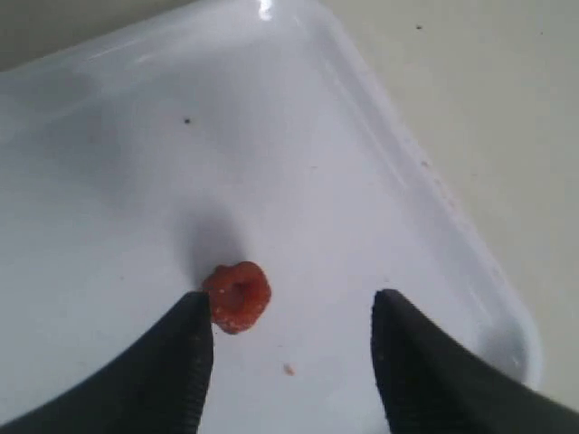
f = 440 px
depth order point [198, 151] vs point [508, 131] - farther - Point [508, 131]
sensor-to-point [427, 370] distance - 8.0 cm
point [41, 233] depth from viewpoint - 15.6 cm
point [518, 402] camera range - 6.8 cm
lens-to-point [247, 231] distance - 17.0 cm
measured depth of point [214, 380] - 15.5 cm
